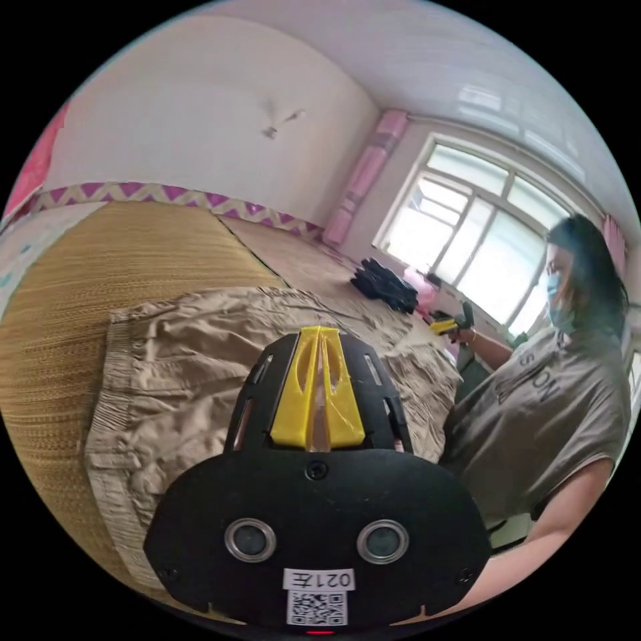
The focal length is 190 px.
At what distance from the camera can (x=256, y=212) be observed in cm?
222.3

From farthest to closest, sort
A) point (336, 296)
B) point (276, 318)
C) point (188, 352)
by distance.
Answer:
1. point (336, 296)
2. point (276, 318)
3. point (188, 352)

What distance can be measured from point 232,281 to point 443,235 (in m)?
2.826

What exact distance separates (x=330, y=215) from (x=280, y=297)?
3001 millimetres

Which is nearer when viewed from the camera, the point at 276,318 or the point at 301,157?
the point at 276,318

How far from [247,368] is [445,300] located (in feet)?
8.686

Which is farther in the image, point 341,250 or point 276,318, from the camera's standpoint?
point 341,250

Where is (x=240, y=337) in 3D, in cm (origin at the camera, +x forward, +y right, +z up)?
(40.0, -18.2, -2.3)

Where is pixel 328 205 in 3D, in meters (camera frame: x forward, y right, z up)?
(2.837, 0.101, 2.058)

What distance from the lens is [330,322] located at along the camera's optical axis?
2.336 feet

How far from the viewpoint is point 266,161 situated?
69.77 inches

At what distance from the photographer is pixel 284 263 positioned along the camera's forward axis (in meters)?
1.175

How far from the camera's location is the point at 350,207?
2.661m

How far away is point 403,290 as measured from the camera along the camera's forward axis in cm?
140.0

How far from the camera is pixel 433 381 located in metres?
0.724

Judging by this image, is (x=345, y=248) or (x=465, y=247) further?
(x=345, y=248)

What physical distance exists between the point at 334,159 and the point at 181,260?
2.890 meters

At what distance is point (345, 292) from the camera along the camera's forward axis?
1226 millimetres

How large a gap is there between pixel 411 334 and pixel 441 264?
1.893 meters

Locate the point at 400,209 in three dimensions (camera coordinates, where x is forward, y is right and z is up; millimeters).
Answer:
(2415, 1201, 1796)

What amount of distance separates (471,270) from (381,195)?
5.701 feet

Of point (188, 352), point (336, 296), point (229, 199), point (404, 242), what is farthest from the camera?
point (404, 242)

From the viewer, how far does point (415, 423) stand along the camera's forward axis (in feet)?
1.518
